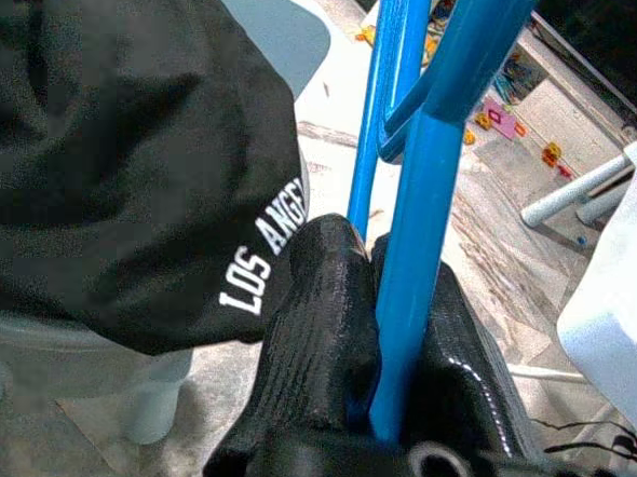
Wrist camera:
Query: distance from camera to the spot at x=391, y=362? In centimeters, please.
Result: Around 6.4cm
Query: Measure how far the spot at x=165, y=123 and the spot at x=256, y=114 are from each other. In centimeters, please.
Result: Around 7.2cm
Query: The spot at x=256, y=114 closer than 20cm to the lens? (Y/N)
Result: N
